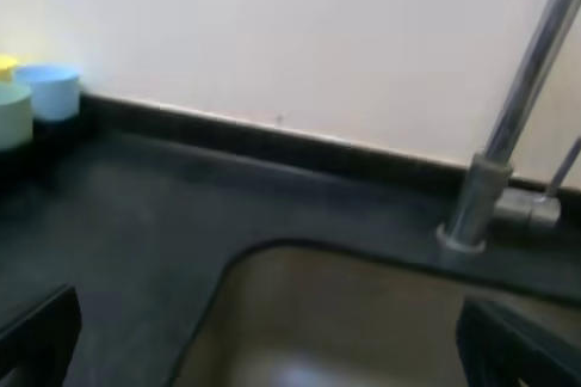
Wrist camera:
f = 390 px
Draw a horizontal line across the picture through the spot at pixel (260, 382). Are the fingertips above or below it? above
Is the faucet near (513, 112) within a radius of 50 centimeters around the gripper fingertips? yes
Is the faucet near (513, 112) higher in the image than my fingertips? yes
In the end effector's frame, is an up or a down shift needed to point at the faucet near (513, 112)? down
